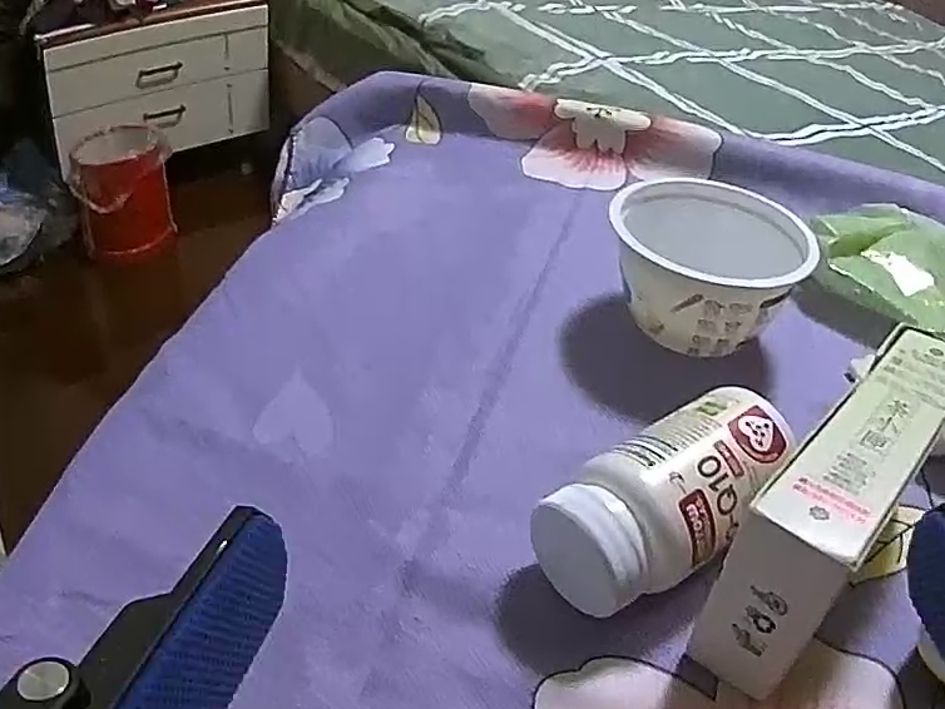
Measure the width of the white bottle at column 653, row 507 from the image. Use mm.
It's about 44 mm across.
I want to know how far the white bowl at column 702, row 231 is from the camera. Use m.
0.374 m.
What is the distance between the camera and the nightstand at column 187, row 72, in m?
It's about 1.611 m away.
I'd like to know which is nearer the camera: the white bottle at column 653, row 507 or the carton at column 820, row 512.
Going with the carton.
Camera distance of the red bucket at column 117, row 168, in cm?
141.4 cm.
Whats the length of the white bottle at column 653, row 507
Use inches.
Approximately 3.5 in.
